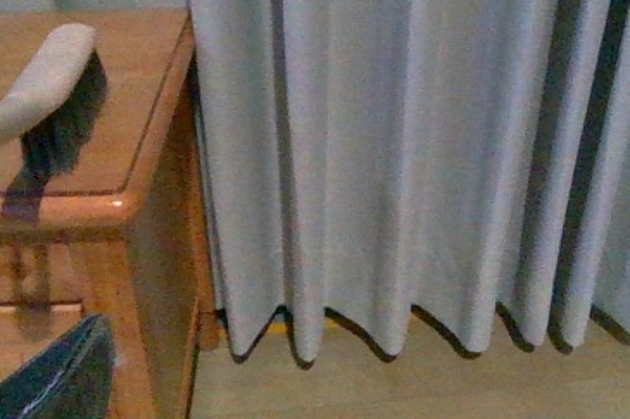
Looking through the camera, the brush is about 17.1 inches away.
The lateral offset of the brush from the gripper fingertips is 7.4 inches left.
